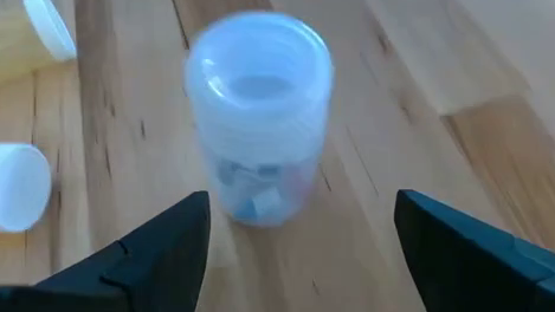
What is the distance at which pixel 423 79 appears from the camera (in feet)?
0.514

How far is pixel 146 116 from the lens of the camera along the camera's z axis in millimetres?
145

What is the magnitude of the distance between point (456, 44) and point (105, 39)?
0.500ft

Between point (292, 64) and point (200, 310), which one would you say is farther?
point (200, 310)

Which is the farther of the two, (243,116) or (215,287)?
(215,287)

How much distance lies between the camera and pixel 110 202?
0.421 ft

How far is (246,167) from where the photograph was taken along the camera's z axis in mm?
89

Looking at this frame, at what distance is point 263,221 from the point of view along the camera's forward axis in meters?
0.123

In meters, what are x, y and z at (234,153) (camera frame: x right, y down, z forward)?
(-0.009, -0.001, 0.085)

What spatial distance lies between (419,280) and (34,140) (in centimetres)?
13.6

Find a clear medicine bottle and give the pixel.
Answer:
(258, 116)

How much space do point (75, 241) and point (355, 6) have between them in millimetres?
150

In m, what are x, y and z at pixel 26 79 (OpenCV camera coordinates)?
(-0.101, -0.031, 0.151)

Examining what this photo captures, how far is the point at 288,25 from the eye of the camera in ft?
0.268

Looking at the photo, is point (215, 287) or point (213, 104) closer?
point (213, 104)

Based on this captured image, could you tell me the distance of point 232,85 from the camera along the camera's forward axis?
0.078 metres

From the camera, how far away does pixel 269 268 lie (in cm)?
12.0

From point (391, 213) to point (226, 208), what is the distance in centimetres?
5.5
